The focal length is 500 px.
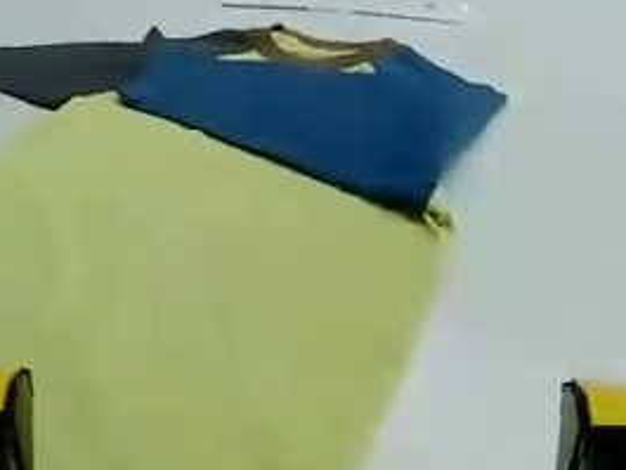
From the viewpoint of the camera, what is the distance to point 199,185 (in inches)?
12.57

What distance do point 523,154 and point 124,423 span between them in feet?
0.942

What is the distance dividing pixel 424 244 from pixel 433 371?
0.076 meters

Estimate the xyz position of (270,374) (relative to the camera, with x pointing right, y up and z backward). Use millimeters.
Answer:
(-19, -65, -224)

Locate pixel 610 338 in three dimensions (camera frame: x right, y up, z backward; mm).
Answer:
(146, -57, -213)

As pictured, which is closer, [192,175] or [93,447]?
[93,447]

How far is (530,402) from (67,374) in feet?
0.725

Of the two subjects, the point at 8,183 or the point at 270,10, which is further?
the point at 270,10

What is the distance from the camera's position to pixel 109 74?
454mm

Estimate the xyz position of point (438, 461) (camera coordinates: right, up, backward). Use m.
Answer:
(0.052, -0.096, -0.188)

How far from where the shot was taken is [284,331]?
0.239 m

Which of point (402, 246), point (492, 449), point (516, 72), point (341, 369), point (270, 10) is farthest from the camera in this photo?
point (270, 10)

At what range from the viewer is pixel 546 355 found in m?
0.214

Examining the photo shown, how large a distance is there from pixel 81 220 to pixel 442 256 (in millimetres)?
227

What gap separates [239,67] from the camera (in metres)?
0.422

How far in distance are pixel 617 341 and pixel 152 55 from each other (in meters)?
0.468

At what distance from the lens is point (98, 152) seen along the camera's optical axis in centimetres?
35.7

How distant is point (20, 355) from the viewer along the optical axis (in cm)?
23.5

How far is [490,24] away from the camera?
45.3cm

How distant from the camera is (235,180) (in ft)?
1.051

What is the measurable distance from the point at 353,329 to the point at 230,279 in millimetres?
72

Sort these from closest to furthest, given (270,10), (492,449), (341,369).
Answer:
(492,449) < (341,369) < (270,10)

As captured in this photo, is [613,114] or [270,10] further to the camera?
[270,10]
